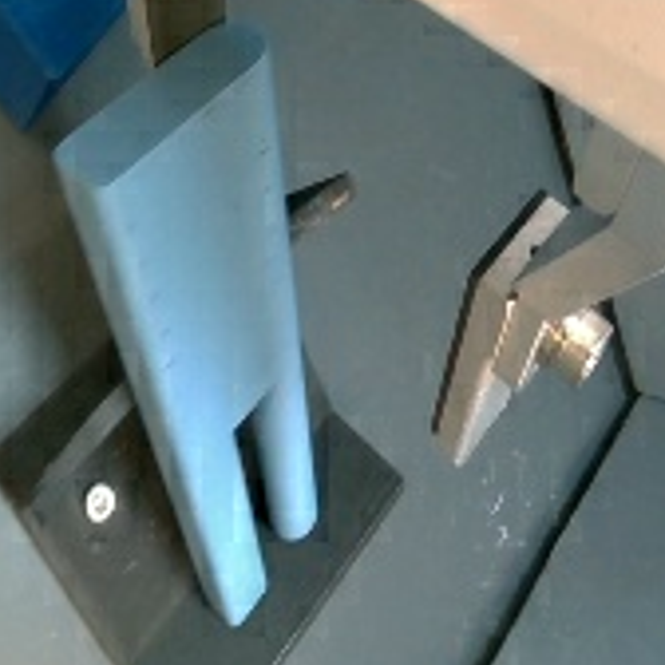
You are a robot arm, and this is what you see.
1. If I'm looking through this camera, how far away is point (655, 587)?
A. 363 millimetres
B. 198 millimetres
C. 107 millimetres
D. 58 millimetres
A.
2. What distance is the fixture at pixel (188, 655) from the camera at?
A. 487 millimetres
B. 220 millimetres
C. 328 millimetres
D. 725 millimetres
B.
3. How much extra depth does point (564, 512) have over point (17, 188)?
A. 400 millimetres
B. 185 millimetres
B.
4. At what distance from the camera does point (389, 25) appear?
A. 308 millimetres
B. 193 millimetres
A.
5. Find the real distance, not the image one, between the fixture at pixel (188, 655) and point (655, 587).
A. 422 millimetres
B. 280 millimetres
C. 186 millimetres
B.
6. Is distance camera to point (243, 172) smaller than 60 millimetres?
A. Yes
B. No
B.
